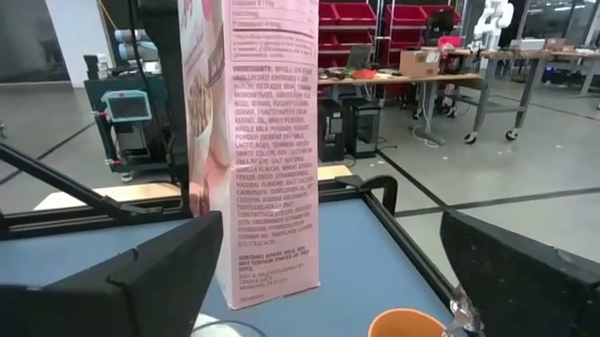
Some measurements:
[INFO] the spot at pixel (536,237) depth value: 73.6 inches
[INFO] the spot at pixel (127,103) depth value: 95.9 inches
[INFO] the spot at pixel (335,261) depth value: 19.8 inches
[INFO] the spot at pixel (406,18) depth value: 179.1 inches
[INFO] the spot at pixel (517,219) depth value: 81.0 inches
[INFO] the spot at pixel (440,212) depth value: 84.8 inches
